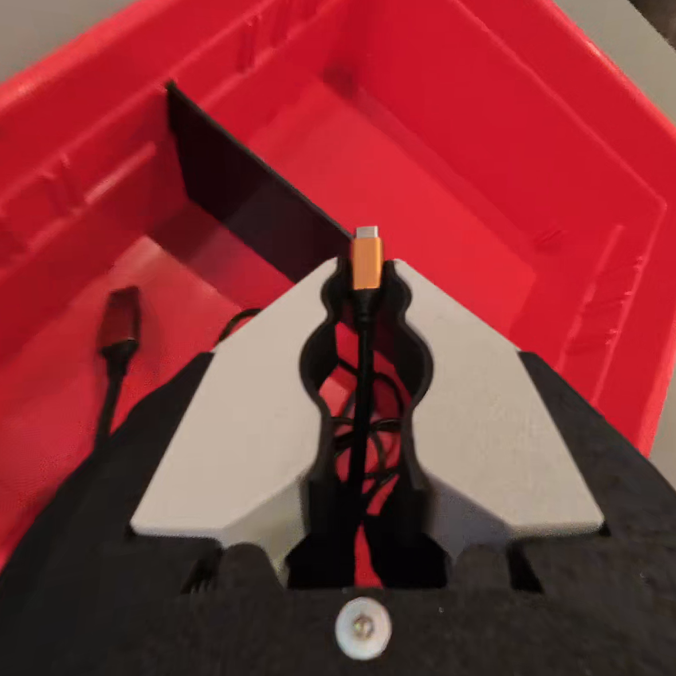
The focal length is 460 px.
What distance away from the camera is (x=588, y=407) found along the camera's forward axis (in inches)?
3.13

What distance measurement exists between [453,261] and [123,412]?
187 millimetres

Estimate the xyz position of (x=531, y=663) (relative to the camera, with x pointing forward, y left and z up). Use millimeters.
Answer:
(48, -20, -33)

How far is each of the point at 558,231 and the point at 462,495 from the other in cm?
25.0

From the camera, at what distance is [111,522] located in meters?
0.068

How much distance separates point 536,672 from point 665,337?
0.171 m

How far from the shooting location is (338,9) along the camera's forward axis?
225mm

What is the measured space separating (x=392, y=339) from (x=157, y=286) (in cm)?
10.8

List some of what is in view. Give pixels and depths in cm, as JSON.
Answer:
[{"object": "red bin", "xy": [416, 146], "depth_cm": 27.4}, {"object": "orange plug", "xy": [366, 263], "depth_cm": 13.0}]

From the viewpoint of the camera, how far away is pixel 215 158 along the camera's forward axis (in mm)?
173

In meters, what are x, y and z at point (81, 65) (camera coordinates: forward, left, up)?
(0.122, 0.067, 0.072)

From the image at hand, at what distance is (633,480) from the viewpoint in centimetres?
6.8

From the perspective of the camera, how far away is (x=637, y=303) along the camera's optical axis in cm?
19.8

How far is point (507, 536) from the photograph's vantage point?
0.063 m

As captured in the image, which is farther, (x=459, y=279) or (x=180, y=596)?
(x=459, y=279)

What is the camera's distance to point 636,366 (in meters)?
0.176
